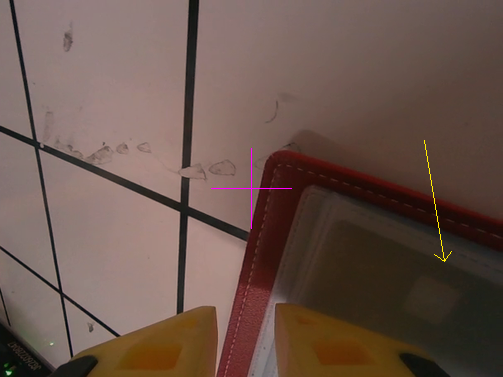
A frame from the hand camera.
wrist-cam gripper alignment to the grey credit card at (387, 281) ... right by 3 centimeters, then up by 2 centimeters
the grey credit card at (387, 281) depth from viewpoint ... 8 centimeters
